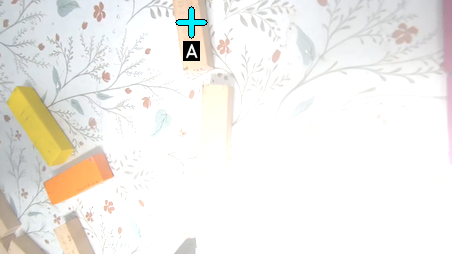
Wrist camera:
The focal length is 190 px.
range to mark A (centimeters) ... 16.1
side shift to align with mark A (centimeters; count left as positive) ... 5.0
